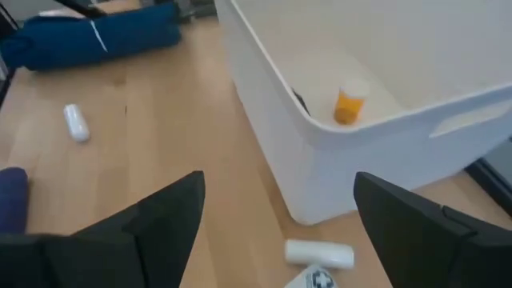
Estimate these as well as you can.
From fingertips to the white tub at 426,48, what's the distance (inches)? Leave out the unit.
15.4
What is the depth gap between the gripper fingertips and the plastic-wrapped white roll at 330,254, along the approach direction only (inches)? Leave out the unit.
5.2
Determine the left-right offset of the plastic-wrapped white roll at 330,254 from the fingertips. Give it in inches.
right by 2.9
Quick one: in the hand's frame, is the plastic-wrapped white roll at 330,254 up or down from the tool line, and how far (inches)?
down by 6.4
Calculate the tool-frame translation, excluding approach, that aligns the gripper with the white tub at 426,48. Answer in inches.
right by 9.4 / up by 2.2
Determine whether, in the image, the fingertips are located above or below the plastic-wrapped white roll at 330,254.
above
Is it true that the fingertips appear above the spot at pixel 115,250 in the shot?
yes
